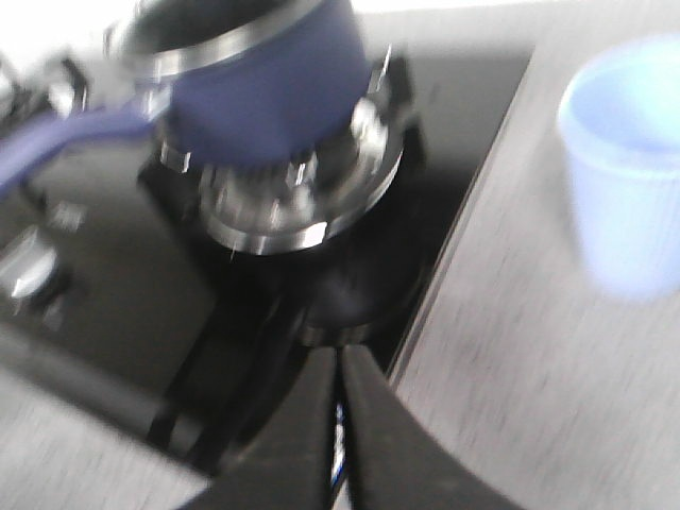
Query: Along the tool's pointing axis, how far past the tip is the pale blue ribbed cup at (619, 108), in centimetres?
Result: 17.8 centimetres
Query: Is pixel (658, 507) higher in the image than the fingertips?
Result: no
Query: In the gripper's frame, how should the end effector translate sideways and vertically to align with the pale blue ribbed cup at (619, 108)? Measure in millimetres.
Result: 145 millimetres right, then 41 millimetres up
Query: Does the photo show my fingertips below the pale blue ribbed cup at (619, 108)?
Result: yes
